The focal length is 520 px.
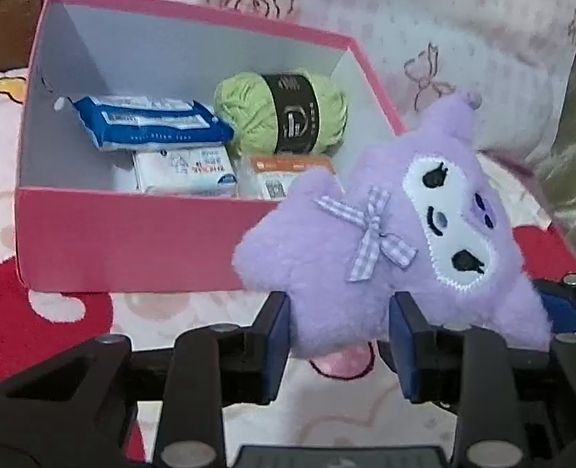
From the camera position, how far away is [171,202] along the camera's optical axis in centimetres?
27.5

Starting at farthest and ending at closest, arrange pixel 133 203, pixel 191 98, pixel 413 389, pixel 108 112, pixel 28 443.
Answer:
pixel 191 98 → pixel 108 112 → pixel 133 203 → pixel 413 389 → pixel 28 443

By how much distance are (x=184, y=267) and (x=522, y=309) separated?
0.223m

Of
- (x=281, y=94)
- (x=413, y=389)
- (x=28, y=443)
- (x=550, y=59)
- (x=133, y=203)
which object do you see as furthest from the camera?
(x=550, y=59)

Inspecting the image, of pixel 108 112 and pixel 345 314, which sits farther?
pixel 108 112

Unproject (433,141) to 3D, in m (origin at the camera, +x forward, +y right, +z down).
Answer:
(0.186, 0.054, -0.034)

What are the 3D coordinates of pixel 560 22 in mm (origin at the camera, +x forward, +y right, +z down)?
(534, 329, -254)

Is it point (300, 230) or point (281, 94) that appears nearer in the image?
point (300, 230)

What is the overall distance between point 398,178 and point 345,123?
31.2 centimetres

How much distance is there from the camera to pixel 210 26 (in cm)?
41.1

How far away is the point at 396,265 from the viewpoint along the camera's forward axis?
157 mm

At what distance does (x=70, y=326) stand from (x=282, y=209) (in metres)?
0.218

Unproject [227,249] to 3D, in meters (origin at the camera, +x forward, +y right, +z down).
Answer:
(0.329, -0.038, 0.010)

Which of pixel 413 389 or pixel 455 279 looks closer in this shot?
pixel 413 389

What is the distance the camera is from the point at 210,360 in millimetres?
92

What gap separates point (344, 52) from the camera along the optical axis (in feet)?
1.542

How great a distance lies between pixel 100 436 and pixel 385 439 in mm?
314

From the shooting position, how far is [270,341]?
0.115 m

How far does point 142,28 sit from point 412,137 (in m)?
0.297

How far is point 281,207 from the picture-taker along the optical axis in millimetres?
166

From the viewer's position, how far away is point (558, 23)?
1.753 ft

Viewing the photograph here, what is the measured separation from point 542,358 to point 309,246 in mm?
79

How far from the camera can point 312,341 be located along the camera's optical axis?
14.9cm
